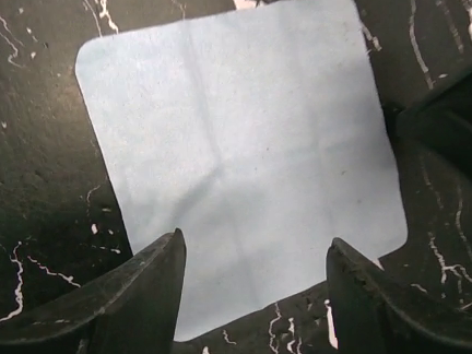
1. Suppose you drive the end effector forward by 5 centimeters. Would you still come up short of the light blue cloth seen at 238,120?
yes
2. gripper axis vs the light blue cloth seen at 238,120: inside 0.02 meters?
yes
